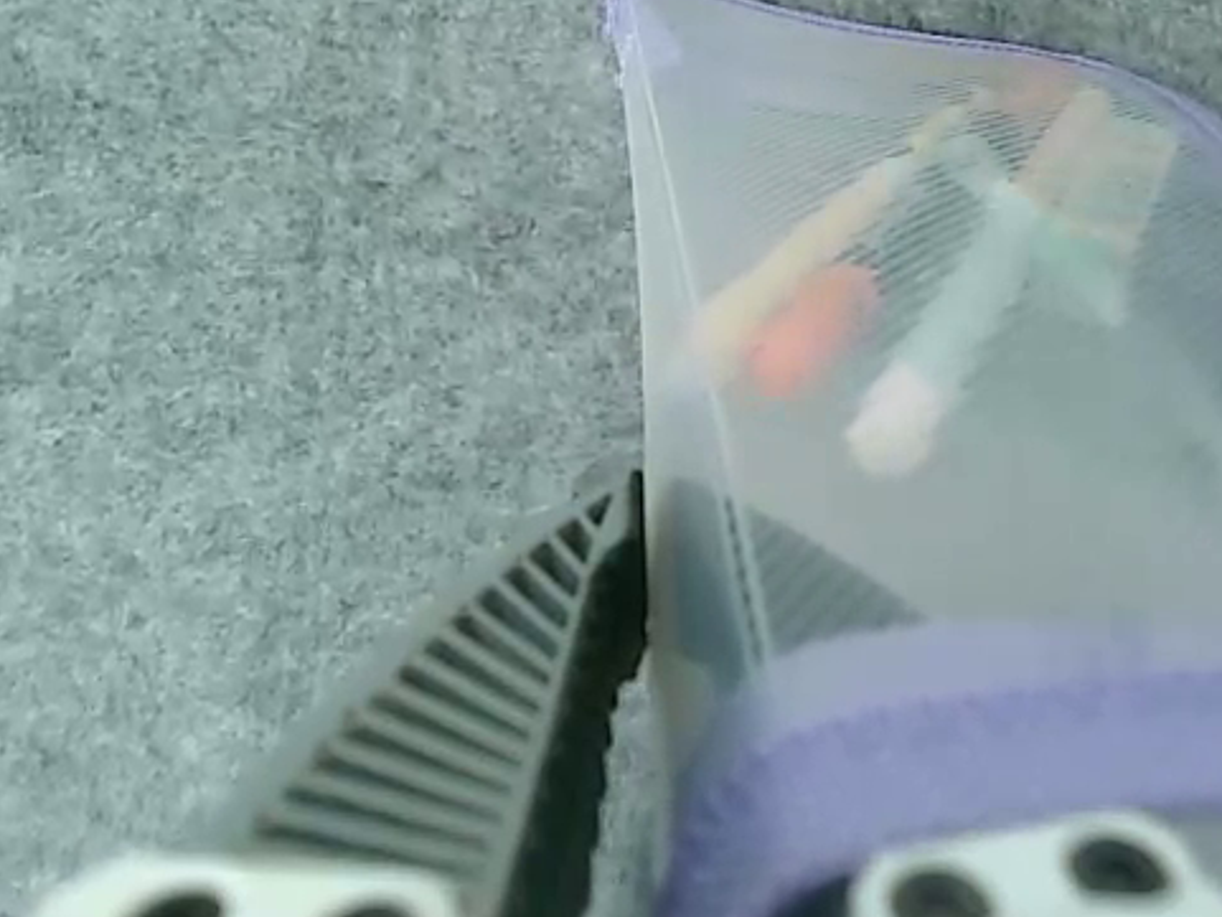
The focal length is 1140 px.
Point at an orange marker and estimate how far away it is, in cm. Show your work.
Pixel: (814, 326)
Edge pixels: (788, 304), (839, 355)
Apparent size = √((839 − 788)² + (355 − 304)²) = 72 px
True size ≈ 1.3 cm
Distance = focal length × true size ÷ apparent size = 1140 × 1.3 ÷ 72 = 20.6 cm
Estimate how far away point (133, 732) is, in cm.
24.9
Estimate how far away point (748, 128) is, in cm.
23.0
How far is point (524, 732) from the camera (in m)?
0.092
